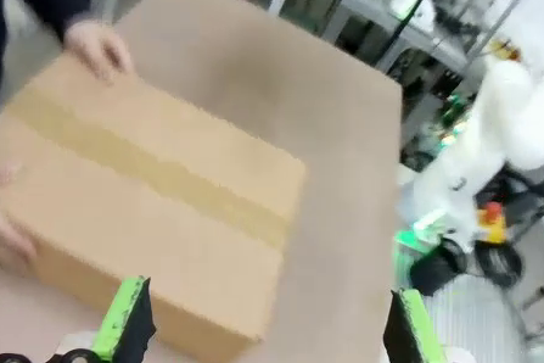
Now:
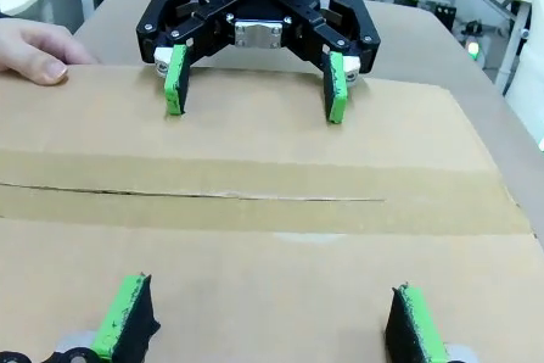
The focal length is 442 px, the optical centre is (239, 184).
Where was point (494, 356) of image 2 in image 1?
[220, 279]
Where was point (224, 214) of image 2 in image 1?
[156, 185]
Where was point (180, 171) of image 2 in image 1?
[148, 158]
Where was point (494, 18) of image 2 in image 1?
hidden
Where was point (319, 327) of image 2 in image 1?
[167, 239]
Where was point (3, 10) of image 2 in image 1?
out of view
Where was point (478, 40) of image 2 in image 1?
hidden
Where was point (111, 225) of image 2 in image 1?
[112, 171]
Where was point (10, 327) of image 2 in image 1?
[61, 196]
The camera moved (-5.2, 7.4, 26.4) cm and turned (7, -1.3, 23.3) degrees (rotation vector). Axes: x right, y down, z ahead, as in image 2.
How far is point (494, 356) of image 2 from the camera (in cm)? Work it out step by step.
Same point in image 1: (220, 279)
Lens distortion: too large to triangulate
Estimated depth ≈ 12.8 cm
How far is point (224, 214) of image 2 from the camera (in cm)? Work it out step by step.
Same point in image 1: (156, 185)
Lens distortion: small
With the camera's turn undone = (156, 185) rotated by (-7, 1.3, -23.3) degrees = (183, 269)
Parallax in y = 269 - 214 = 55 px
Pixels from centre = 269 - 184 = 85 px
Depth = (focal length * move down - pixels from centre * move ahead) / parallax = (442 * 7.4 - 85 * 26.4) / 55 = (3270.8 - 2244) / 55 = 1026.8 / 55 = 18.7 cm
